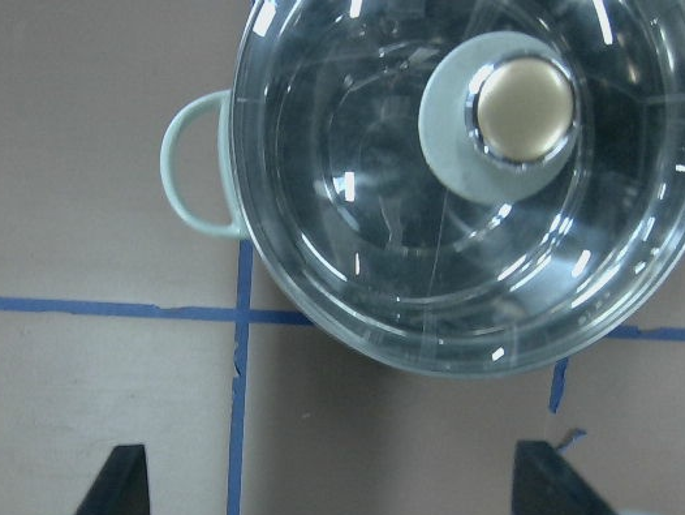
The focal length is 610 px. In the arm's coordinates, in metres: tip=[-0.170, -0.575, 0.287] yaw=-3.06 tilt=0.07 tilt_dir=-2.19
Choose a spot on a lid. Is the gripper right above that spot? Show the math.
Lid: pixel (464, 170)
Where the gripper would land: (292, 303)
Offset right in the image: about 0.069 m
Offset up in the image: about 0.081 m
Image right, in the arm's axes = (cos(yaw), sin(yaw)) = (cos(-3.06), sin(-3.06)) = (-0.997, -0.082)
Image up, in the arm's axes = (-sin(yaw), cos(yaw)) = (0.082, -0.997)
Move = offset right * image right + offset up * image up = 0.069 * (-0.997, -0.082) + 0.081 * (0.082, -0.997) = (-0.062, -0.086) m
Goal = tip + move = (-0.170, -0.575) + (-0.062, -0.086) = (-0.232, -0.661) m
Length of the move = sqrt((-0.062)^2 + (-0.086)^2) = 0.106 m
Lined up (within 0.02 m)? 0.106 >= 0.02, so no
